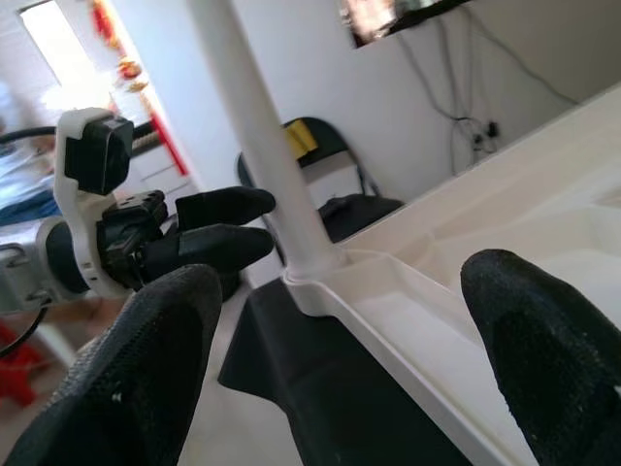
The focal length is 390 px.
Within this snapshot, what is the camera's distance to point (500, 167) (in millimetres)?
333

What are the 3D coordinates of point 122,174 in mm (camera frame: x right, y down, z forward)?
(-113, -33, 238)

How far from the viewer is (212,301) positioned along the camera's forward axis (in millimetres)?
92

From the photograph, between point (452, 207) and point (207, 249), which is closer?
point (207, 249)

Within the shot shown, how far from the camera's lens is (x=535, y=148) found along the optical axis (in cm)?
34.3

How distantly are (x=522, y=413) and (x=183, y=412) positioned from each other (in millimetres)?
66

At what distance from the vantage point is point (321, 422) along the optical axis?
213mm

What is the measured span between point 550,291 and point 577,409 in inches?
0.77

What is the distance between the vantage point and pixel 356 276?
0.281 meters

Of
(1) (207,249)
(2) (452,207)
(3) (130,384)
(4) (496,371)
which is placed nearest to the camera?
(3) (130,384)

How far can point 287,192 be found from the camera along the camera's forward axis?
288 millimetres

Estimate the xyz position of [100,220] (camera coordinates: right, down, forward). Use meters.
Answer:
(-0.126, -0.005, 0.237)

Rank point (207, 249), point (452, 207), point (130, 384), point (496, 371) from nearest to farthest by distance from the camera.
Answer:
point (130, 384)
point (496, 371)
point (207, 249)
point (452, 207)

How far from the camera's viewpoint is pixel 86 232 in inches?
8.90

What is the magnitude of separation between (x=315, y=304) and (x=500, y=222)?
0.152 metres

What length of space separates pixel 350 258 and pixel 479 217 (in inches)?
4.10

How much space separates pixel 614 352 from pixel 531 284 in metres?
0.018

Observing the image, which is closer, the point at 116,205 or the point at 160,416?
the point at 160,416

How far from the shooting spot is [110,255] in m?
0.228

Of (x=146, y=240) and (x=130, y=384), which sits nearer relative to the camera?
(x=130, y=384)

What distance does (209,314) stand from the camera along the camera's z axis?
0.293 feet

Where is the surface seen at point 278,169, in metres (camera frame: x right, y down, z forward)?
(-0.022, -0.043, 0.283)
